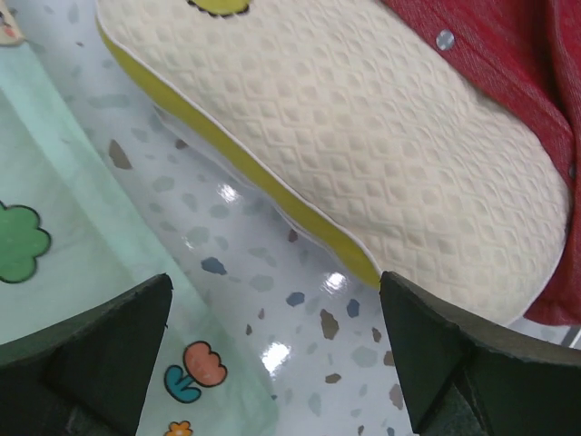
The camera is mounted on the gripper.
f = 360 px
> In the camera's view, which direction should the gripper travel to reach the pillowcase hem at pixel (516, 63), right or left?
right
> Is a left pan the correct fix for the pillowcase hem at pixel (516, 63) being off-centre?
no
